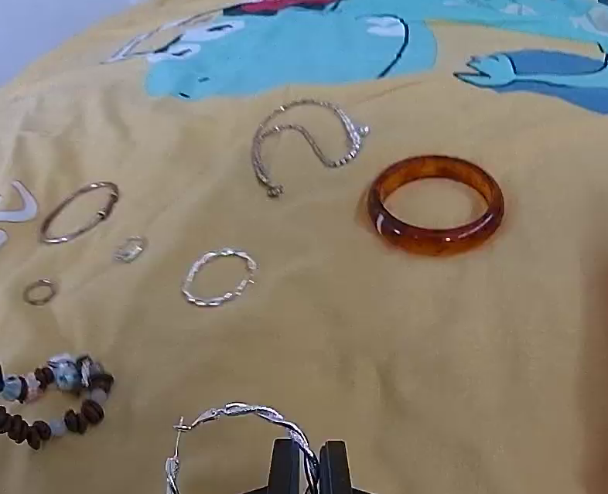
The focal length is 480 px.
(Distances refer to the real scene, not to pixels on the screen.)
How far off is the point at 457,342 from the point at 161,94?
0.381 m

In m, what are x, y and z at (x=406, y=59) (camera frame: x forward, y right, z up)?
(0.413, 0.092, 0.177)

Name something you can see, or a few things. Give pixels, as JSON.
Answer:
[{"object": "silver chain", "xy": [315, 137]}, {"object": "amber bangle", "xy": [437, 212]}, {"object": "thin metal bangle", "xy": [81, 212]}, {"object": "twisted silver hoop earring", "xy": [220, 471]}]

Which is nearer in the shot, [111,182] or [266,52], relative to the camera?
[111,182]

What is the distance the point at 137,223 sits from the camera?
29.6 centimetres

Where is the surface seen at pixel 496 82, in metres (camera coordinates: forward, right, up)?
(0.351, 0.152, 0.139)

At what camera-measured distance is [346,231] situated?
24.9 cm

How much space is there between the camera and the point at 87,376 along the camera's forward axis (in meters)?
0.196

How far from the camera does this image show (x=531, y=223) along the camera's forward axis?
228 mm

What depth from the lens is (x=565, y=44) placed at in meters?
0.406

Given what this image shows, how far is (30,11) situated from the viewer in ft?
5.153

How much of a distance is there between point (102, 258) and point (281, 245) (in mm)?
118

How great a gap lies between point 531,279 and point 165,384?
17.1cm

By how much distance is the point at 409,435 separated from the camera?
158 mm

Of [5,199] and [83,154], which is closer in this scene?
[5,199]

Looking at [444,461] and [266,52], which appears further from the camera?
[266,52]

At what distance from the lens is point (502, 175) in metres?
0.261

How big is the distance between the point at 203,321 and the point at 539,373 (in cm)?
15.0
